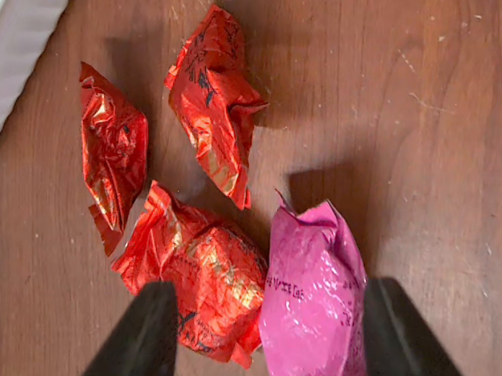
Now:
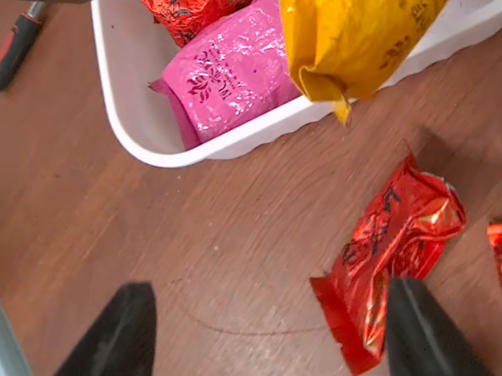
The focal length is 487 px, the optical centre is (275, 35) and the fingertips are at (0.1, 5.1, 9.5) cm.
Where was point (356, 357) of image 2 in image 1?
[110, 243]
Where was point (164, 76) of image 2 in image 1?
out of view
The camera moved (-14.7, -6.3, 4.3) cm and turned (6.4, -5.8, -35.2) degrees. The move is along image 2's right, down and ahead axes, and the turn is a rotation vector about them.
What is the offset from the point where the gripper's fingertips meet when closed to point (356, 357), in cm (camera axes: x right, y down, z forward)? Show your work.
Same point in image 1: (110, 243)
Lens distortion: small
Corrected for the turn = (110, 243) rotated by (-6.4, 5.8, 35.2) degrees = (50, 175)
Disparity in x = 50 - 356 = -306 px
Pixels from centre = 50 - 275 = -225 px
Depth = (focal length * move right - pixels from centre * move ahead) / disparity = (487 * (-14.7) - (-225) * 4.3) / (-306) = (-7158.9 - (-967.5)) / (-306) = -6191.4 / (-306) = 20.2 cm
Right of the camera: about 3.4 cm
Down from the camera: about 12.5 cm
Offset = (right, down, depth) - fingertips = (3.4, 12.5, 20.2) - (0.1, 5.1, 9.5) = (3.3, 7.4, 10.7) cm
Between the fingers? no
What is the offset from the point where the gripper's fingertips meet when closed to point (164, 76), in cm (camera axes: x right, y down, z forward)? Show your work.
Same point in image 1: out of view, so can't triangulate
Depth: about 29.5 cm
Right of the camera: about -6.7 cm
Down from the camera: about 2.3 cm
Offset = (right, down, depth) - fingertips = (-6.7, 2.3, 29.5) - (0.1, 5.1, 9.5) = (-6.8, -2.8, 20.0) cm
Between the fingers? no
